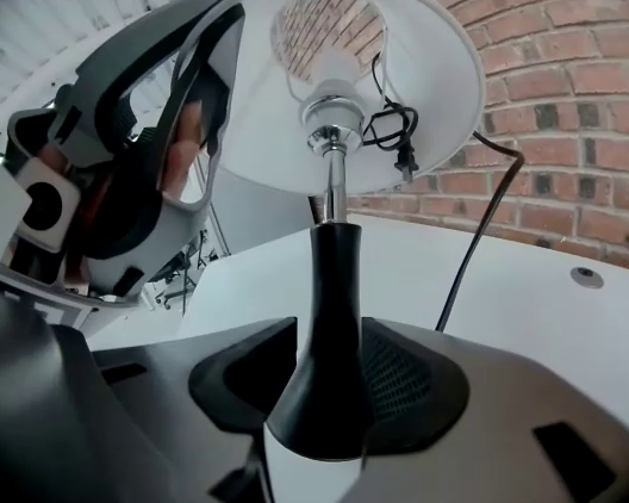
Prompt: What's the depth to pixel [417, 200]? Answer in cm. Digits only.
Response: 44.4

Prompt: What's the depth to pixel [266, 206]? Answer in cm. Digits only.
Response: 89.1

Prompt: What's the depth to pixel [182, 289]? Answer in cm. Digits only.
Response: 133.0

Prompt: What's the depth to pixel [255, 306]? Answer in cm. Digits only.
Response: 31.4

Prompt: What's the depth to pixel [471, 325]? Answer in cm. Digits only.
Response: 15.8

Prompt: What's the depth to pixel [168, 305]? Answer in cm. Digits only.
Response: 188.8

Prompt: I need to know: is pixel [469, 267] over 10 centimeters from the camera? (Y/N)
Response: Y.

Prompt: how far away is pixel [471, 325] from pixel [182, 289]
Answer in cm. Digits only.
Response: 174.5

